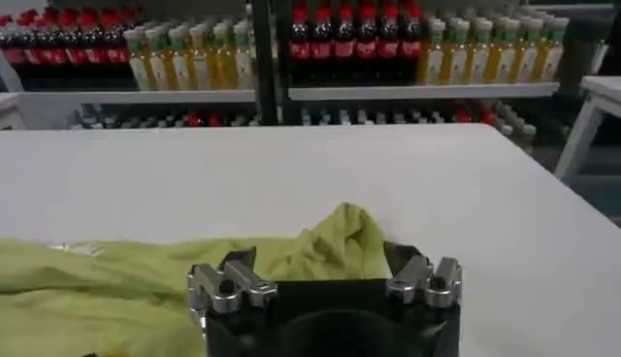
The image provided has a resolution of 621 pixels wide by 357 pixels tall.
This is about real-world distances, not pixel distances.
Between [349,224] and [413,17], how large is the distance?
2.942ft

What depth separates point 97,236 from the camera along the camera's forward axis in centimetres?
36.7

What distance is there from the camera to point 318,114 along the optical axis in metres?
1.30

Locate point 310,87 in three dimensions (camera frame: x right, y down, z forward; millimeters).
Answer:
(-11, -321, 1066)

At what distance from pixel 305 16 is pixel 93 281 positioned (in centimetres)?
94.6

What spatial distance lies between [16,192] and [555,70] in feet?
4.54

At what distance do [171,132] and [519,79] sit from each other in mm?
1071

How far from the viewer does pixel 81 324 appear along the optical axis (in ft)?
0.89

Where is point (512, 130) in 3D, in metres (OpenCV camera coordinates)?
(0.704, -0.192, 1.131)

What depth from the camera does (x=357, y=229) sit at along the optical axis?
341 millimetres

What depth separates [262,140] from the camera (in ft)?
1.92

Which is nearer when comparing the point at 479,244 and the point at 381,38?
the point at 479,244

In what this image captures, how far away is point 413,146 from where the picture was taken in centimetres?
55.3

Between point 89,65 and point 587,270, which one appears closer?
point 587,270

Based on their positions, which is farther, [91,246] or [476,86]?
[476,86]

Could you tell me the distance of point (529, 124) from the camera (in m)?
1.14

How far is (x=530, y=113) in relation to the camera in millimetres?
1196

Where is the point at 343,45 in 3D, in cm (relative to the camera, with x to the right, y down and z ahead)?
(9.2, -44.8, 102.9)

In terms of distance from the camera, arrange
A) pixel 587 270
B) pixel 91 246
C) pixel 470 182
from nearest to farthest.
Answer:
pixel 587 270 → pixel 91 246 → pixel 470 182

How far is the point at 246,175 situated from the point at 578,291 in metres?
0.41

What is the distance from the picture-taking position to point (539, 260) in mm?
322

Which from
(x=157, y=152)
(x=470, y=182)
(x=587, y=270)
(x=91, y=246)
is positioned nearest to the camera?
(x=587, y=270)

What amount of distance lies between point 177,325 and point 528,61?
3.969 ft
